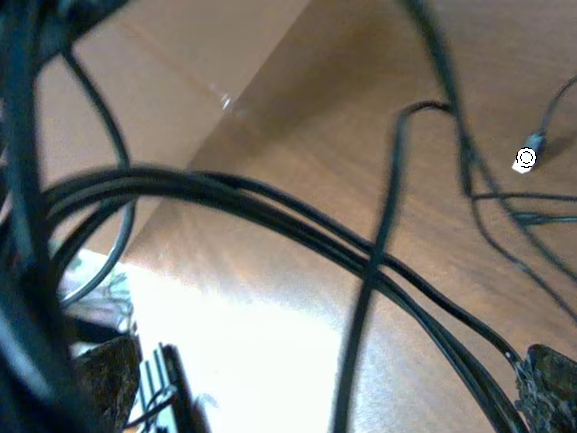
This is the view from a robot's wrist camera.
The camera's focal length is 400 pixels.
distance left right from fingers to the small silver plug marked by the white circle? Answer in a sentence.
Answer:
The side offset from the fingertips to the small silver plug marked by the white circle works out to 6.1 inches to the right.
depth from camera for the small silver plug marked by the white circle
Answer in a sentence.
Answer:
The z-distance from the camera to the small silver plug marked by the white circle is 12.6 inches.
